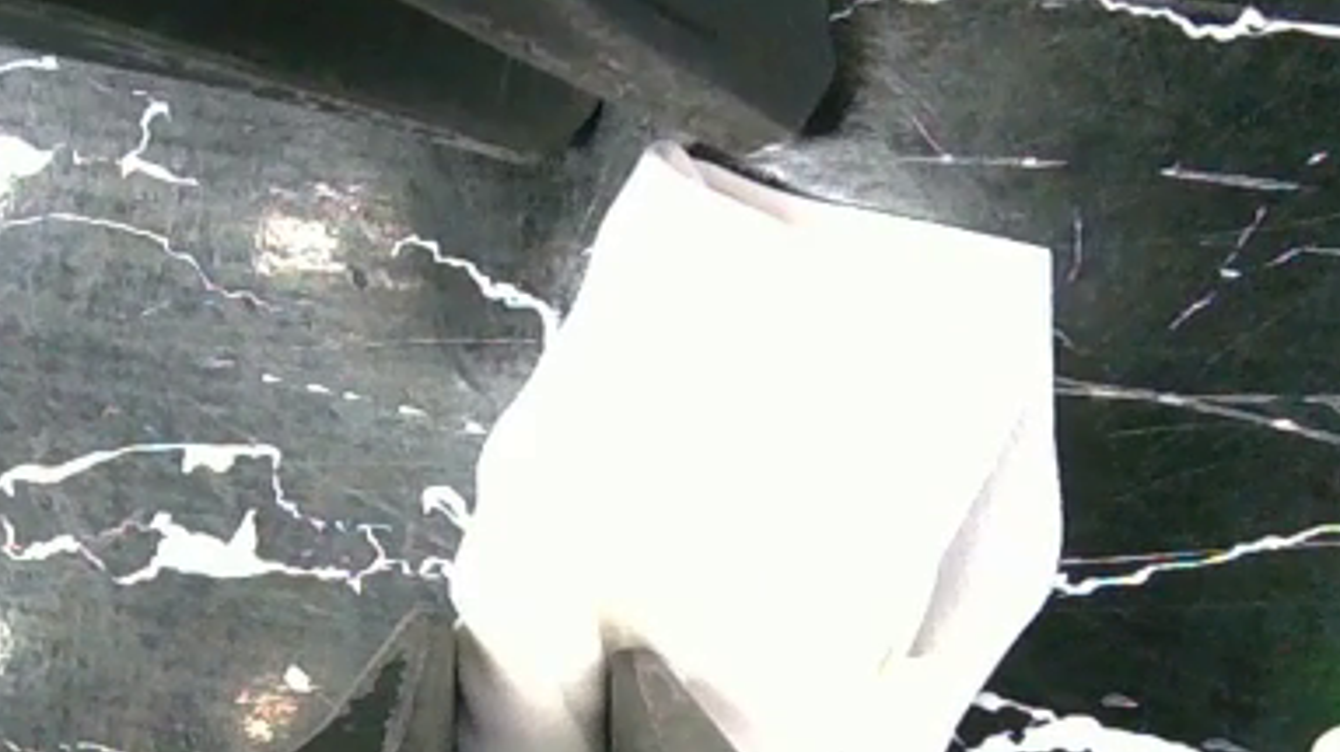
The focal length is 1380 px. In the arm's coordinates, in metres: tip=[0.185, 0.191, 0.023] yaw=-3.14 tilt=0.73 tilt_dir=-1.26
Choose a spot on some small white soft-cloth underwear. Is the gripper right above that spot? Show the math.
Small white soft-cloth underwear: pixel (764, 452)
Spot straight below the gripper: (532, 679)
Offset right in the picture ≈ 0.024 m
Offset up in the picture ≈ 0.026 m
Picture right, in the arm's axes = (cos(yaw), sin(yaw)) = (cos(-3.14), sin(-3.14)) = (-1.000, -0.002)
Picture up, in the arm's axes = (-sin(yaw), cos(yaw)) = (0.002, -1.000)
Move = offset right × picture right + offset up × picture up = 0.024 × (-1.000, -0.002) + 0.026 × (0.002, -1.000) = (-0.024, -0.026) m
New position = tip + move = (0.185, 0.191) + (-0.024, -0.026) = (0.161, 0.165) m
Length of the move = √((-0.024)² + (-0.026)²) = 0.035 m
Lined up (within 0.02 m)? 0.035 ≥ 0.02, so no
